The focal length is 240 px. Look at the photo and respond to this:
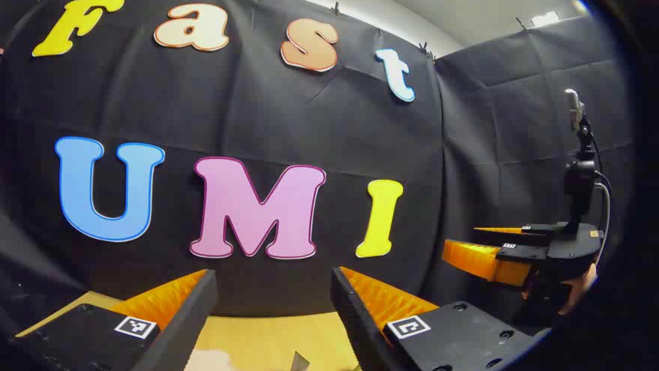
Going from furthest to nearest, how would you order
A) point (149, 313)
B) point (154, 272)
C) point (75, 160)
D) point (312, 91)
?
point (312, 91)
point (154, 272)
point (75, 160)
point (149, 313)

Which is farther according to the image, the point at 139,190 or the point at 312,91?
the point at 312,91

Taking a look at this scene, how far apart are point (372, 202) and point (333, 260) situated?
9.24 inches

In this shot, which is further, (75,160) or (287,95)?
(287,95)

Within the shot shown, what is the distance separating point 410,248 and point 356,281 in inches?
32.51

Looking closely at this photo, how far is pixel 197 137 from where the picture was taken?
1.639 ft

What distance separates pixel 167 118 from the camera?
1.501ft

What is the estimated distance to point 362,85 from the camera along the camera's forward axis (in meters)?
0.750

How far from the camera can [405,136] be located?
83.2cm

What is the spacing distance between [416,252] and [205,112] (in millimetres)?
908

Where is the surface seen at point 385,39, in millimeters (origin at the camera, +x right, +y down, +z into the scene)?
(285, -691, 845)

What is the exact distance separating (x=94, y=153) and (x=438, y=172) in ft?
3.777

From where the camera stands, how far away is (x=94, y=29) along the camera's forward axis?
0.295m

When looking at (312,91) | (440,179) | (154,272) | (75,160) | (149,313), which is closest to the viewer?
(149,313)

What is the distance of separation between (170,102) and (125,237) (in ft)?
1.341

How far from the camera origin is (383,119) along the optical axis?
2.567 feet

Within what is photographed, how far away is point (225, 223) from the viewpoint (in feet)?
1.804

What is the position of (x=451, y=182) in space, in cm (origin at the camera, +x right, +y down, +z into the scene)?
(52.2, 0.3, 92.9)

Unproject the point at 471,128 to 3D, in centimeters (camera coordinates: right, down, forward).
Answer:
(64.3, -24.9, 90.0)

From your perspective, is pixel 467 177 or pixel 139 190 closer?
pixel 139 190

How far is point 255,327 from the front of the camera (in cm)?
58.7

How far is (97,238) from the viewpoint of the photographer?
378 millimetres

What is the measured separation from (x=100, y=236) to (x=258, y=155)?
49.2cm
